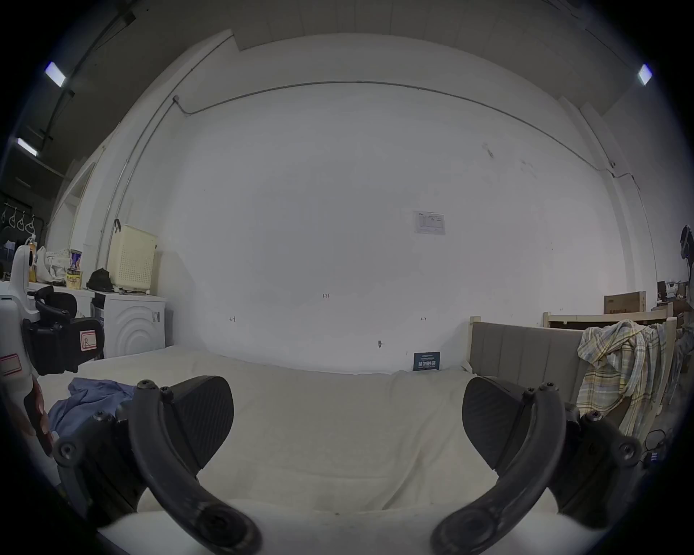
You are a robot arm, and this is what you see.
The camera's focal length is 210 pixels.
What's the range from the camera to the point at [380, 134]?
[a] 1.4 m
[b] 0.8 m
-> a
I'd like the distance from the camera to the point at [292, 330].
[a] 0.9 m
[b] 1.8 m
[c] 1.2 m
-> c
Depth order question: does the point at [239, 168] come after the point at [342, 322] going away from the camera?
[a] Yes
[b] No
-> a
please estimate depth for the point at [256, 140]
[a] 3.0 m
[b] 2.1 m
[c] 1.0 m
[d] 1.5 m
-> d
